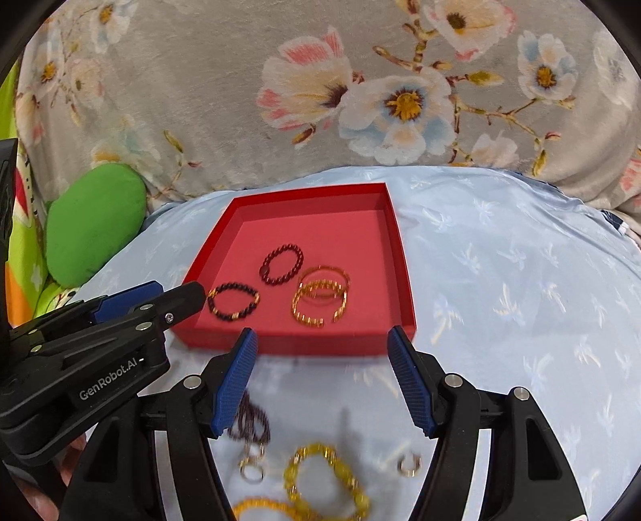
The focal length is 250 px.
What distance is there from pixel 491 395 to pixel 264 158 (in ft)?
1.713

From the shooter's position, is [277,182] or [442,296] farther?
[277,182]

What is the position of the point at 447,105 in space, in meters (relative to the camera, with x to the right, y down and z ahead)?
(0.225, -0.280, 0.341)

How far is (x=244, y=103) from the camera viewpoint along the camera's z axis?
0.378 m

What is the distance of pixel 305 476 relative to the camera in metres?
0.137

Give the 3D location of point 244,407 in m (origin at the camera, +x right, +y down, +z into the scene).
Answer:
(-0.066, 0.127, 0.182)

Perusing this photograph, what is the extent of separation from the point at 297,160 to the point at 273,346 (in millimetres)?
394

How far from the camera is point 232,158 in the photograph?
478 mm

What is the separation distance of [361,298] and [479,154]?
16.20 inches

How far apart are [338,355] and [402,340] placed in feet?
0.405

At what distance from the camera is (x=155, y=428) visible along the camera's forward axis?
0.182ft

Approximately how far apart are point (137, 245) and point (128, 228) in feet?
0.329

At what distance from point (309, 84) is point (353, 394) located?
0.444 m

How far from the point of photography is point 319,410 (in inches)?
7.04

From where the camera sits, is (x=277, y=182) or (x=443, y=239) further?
(x=277, y=182)

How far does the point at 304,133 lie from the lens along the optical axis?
43.1 cm

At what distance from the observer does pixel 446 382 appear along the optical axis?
0.227 ft

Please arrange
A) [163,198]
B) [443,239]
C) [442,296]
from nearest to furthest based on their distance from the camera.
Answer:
[442,296]
[443,239]
[163,198]

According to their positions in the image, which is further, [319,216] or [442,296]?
[319,216]

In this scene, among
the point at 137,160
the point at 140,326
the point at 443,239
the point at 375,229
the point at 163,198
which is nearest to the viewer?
the point at 140,326

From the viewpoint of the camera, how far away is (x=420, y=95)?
338 mm

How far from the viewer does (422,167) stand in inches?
17.05

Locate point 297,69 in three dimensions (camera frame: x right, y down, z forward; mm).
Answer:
(-38, -319, 325)
